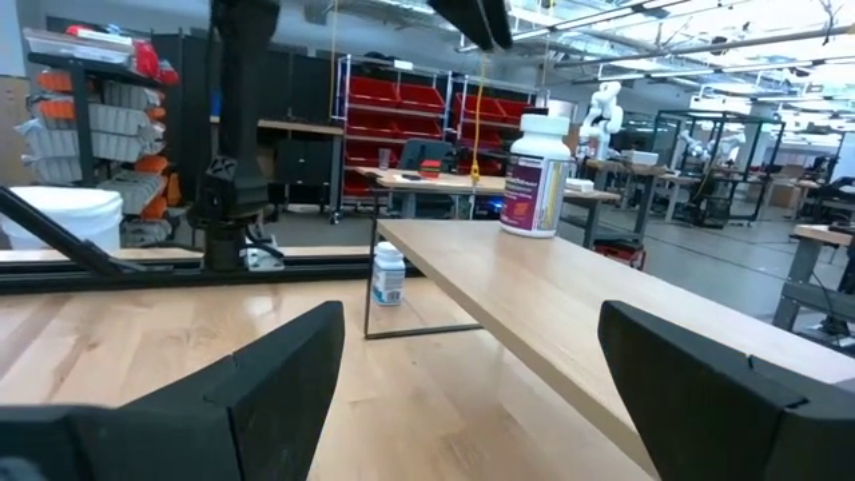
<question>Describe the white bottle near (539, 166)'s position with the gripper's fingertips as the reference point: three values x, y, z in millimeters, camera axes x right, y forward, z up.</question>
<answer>(106, 349, 98)</answer>
